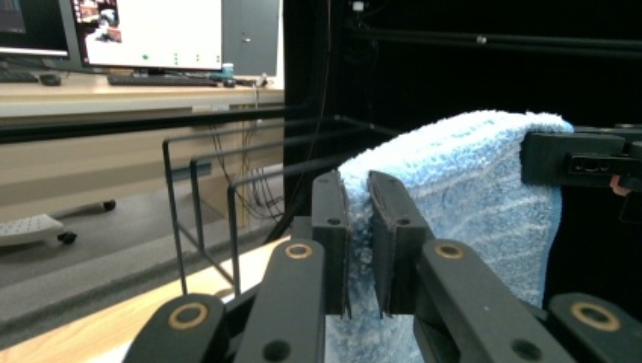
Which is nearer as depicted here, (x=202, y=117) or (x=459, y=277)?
(x=459, y=277)

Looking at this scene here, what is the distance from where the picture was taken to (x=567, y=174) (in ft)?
0.50

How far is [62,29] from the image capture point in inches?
52.42

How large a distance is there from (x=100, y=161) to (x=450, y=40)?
132.8 centimetres

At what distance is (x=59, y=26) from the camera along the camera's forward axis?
1321 millimetres

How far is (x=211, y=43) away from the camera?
1.69m

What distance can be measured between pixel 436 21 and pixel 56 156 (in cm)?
141.3

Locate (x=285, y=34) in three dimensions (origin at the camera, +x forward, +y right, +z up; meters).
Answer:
(1.281, -0.141, 0.578)

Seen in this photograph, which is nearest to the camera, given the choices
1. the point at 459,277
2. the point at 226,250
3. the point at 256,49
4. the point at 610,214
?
the point at 459,277

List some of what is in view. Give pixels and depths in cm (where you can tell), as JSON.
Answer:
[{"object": "black wire rack", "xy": [220, 204]}, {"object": "blue cloth", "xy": [455, 188], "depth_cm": 14.7}]

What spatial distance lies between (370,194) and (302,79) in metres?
1.37

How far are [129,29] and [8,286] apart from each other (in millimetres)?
1155

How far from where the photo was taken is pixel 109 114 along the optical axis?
1.18m

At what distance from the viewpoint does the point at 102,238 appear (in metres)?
1.60

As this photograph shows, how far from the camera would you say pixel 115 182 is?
1302mm

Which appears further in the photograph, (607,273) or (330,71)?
(330,71)

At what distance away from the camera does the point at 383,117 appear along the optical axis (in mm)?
1447

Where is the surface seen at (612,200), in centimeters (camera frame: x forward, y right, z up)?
(93.6, 83.5, -5.4)
